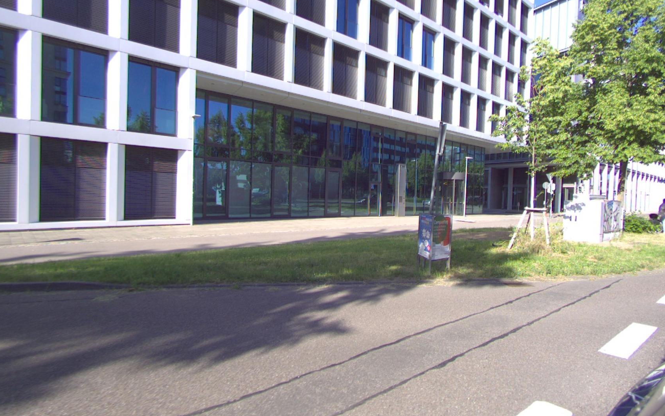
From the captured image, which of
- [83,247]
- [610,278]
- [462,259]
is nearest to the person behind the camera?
[610,278]

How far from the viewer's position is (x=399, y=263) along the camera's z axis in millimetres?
8891

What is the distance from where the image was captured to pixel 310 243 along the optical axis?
13.0 meters

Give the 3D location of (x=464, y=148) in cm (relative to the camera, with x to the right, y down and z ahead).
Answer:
(1208, -520, 3576)

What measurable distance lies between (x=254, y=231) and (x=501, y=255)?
9.69 meters

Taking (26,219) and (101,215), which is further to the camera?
(101,215)

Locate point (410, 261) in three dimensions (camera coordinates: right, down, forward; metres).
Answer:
(1.87, 1.22, 9.33)

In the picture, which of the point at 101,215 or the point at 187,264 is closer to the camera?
the point at 187,264

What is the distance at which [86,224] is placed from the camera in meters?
14.4

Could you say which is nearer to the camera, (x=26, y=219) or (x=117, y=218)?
(x=26, y=219)

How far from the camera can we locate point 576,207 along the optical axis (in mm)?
13936

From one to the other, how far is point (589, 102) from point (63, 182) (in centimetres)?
2189

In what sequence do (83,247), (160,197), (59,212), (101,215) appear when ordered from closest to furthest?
(83,247) → (59,212) → (101,215) → (160,197)

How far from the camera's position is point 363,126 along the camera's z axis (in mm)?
28769

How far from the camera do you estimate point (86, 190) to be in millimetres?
14494

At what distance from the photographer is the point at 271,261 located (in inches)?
358

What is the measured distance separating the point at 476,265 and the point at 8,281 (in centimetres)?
873

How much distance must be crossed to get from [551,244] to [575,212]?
450 cm

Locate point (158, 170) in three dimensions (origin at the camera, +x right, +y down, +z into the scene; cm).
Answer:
(-729, -149, 1618)

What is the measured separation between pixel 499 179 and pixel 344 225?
56.8 metres

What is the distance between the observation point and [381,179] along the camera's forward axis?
93.3 ft

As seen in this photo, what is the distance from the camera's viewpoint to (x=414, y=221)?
2420 cm

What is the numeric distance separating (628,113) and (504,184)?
5933cm
